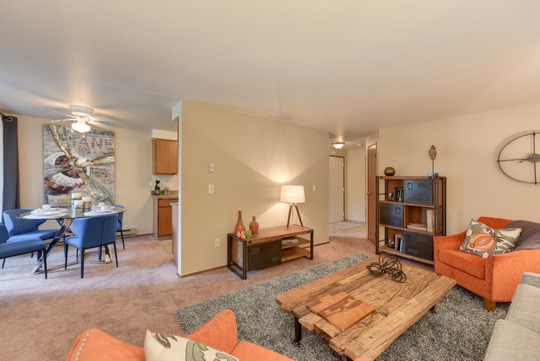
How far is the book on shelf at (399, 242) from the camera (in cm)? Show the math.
Edge pixels: (399, 233), (399, 252)
Physical size ~ 30.3 cm
Apparent size = 252 - 233 = 19 px
Focal length ~ 230 px
Distance = focal length * physical size / apparent size = 230 * 30.3 / 19 = 366.8 cm
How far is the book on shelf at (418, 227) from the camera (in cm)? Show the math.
Edge pixels: (406, 225), (427, 228)
Physical size ~ 32.5 cm
Apparent size = sqrt((427 - 406)**2 + (228 - 225)**2) = 21 px
Distance = focal length * physical size / apparent size = 230 * 32.5 / 21 = 356.0 cm
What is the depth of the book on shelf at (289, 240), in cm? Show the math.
Edge pixels: (281, 242), (298, 240)
Physical size ~ 27.0 cm
Apparent size = sqrt((298 - 281)**2 + (242 - 240)**2) = 17 px
Distance = focal length * physical size / apparent size = 230 * 27.0 / 17 = 365.3 cm
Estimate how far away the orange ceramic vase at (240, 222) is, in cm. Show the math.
Edge pixels: (238, 210), (242, 231)
Physical size ~ 29.6 cm
Apparent size = sqrt((242 - 238)**2 + (231 - 210)**2) = 21 px
Distance = focal length * physical size / apparent size = 230 * 29.6 / 21 = 324.2 cm
